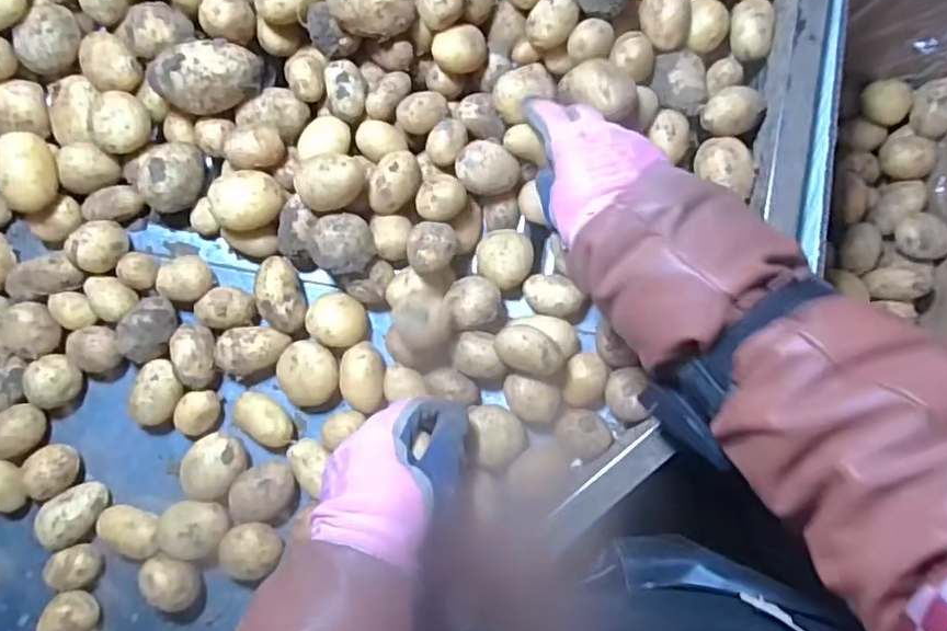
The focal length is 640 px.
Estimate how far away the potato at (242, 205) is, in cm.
51.6
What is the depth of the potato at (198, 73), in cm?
51.7
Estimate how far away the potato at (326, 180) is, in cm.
49.7
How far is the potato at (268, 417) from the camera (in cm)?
52.9
